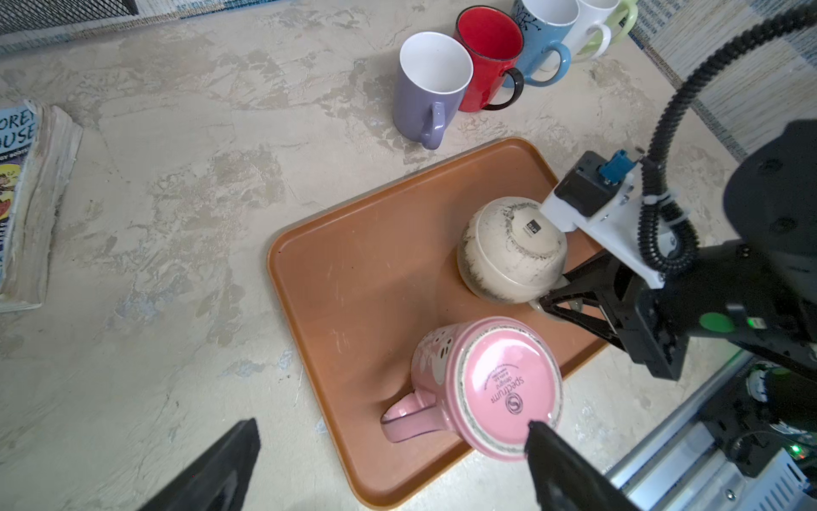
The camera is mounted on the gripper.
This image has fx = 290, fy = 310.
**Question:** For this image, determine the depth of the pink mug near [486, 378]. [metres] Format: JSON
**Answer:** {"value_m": 0.194}

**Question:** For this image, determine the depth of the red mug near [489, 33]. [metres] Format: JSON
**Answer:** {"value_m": 0.388}

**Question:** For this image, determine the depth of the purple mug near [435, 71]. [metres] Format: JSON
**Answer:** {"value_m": 0.367}

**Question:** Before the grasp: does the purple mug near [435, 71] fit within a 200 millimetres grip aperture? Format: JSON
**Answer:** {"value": true}

